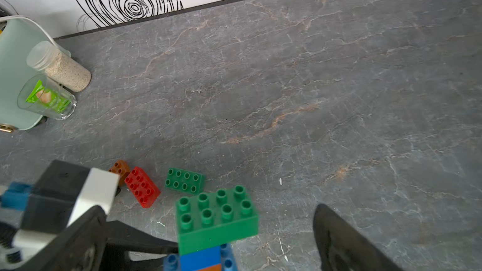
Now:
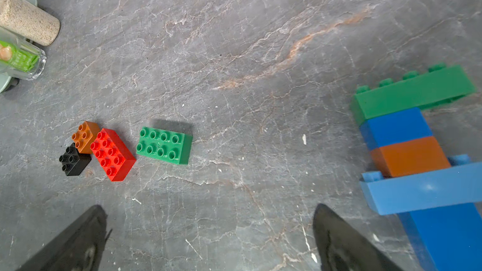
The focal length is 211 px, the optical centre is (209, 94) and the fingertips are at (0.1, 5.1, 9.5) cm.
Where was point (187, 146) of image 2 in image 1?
[203, 183]
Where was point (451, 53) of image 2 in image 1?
[358, 135]
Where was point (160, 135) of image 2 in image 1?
[184, 174]
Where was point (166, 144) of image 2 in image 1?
[189, 180]
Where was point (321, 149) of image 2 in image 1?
[290, 188]
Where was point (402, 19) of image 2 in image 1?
[334, 112]
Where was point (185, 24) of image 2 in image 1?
[200, 93]
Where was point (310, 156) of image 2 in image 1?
[284, 192]
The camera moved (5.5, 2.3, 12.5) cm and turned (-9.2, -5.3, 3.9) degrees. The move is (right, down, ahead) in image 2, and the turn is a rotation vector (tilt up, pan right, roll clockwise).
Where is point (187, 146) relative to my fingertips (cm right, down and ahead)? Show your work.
In image 1: (203, 183)
Lens distortion: small
Without the rotation = (203, 183) rotated by (9.2, 5.3, -3.9) degrees = (227, 145)
Parallax in x = 227 - 187 = 40 px
Pixels from centre = 227 - 209 = 18 px
Depth = (focal length × move right - pixels from centre × move ahead) / parallax = (211 × 5.5 - 18 × 12.5) / 40 = (1160.5 - 225) / 40 = 935.5 / 40 = 23.4 cm
Right of the camera ≈ -2.4 cm
Down from the camera ≈ 5.4 cm
Offset = (right, down, depth) - fingertips = (-2.4, 5.4, 23.4) - (0.1, 5.1, 9.5) = (-2.5, 0.3, 13.9) cm
Would closing now pinch that exact spot? no
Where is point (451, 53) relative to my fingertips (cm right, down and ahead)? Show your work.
In image 1: (358, 135)
Lens distortion: small
Without the rotation = (358, 135) rotated by (9.2, 5.3, -3.9) degrees = (388, 91)
Parallax in x = 388 - 451 = -63 px
Pixels from centre = 388 - 209 = 179 px
Depth = (focal length × move right - pixels from centre × move ahead) / parallax = (211 × 5.5 - 179 × 12.5) / (-63) = (1160.5 - 2237.5) / (-63) = -1077 / (-63) = 17.1 cm
Right of the camera ≈ 19.7 cm
Down from the camera ≈ -3.1 cm
Offset = (right, down, depth) - fingertips = (19.7, -3.1, 17.1) - (0.1, 5.1, 9.5) = (19.6, -8.2, 7.6) cm
Would closing now pinch that exact spot? no
